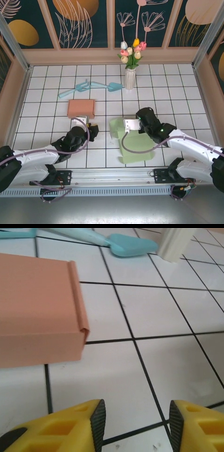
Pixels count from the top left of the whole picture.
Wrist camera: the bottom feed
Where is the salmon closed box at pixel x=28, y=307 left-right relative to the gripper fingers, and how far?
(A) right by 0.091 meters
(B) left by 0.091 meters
(B)

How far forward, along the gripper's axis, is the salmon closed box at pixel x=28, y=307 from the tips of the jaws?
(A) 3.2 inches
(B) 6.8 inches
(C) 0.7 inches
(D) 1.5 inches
(A)

